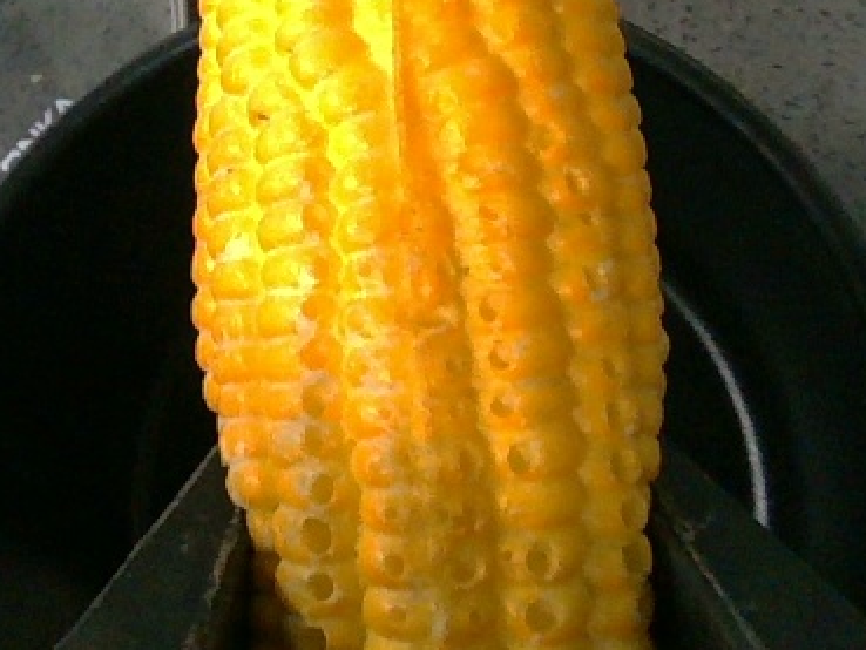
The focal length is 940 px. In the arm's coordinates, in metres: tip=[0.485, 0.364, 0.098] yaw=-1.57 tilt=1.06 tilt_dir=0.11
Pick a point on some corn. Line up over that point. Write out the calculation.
Corn: at (416, 235)
Going straight down, the gripper lands at: (430, 429)
Gap right in the image ≈ 0.003 m
Gap up in the image ≈ 0.005 m
Image right, in the arm's axes = (cos(yaw), sin(yaw)) = (cos(-1.57), sin(-1.57)) = (0.001, -1.000)
Image up, in the arm's axes = (-sin(yaw), cos(yaw)) = (1.000, 0.001)
Move = gap right * image right + gap up * image up = 0.003 * (0.001, -1.000) + 0.005 * (1.000, 0.001) = (0.005, -0.003) m
New position = tip + move = (0.485, 0.364) + (0.005, -0.003) = (0.490, 0.361) m
Distance to move = sqrt(0.005^2 + (-0.003)^2) = 0.006 m
Lined up to begin with (within 0.02 m)? 0.006 < 0.02, so yes
